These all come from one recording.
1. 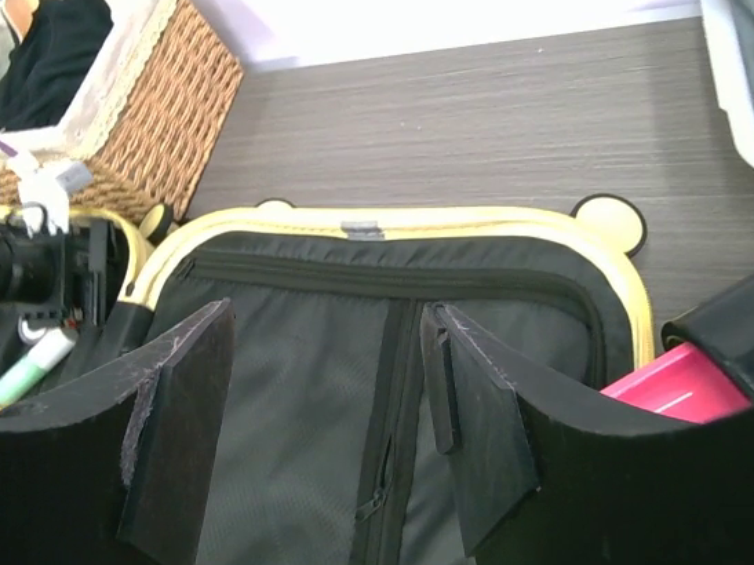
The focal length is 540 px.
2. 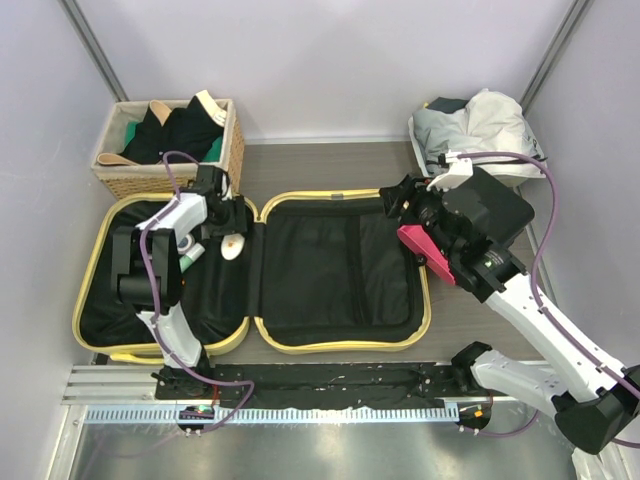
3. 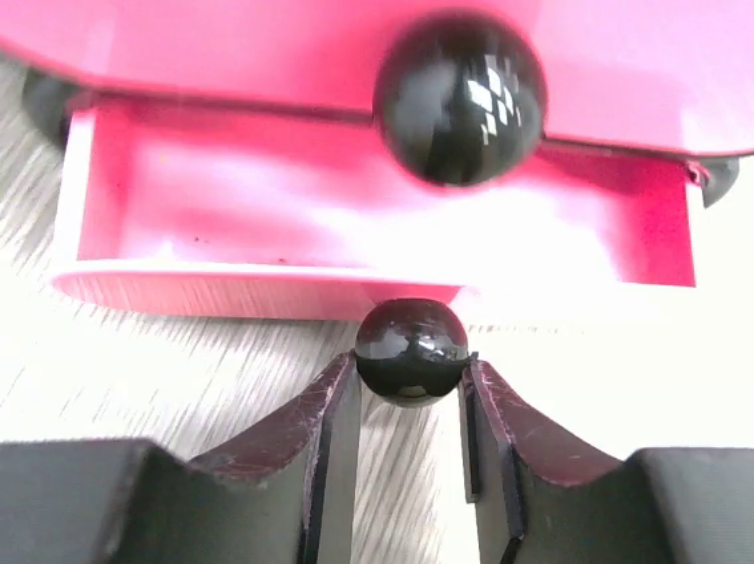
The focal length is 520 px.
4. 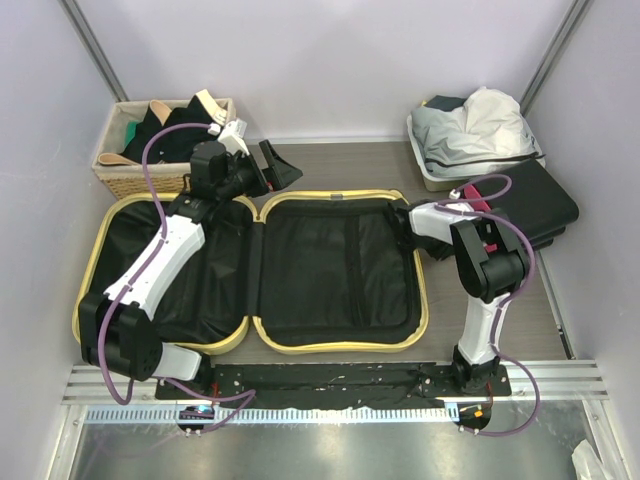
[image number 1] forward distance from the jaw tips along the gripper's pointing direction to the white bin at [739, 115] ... 7.9 inches
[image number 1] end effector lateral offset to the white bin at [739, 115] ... 10.0 inches right
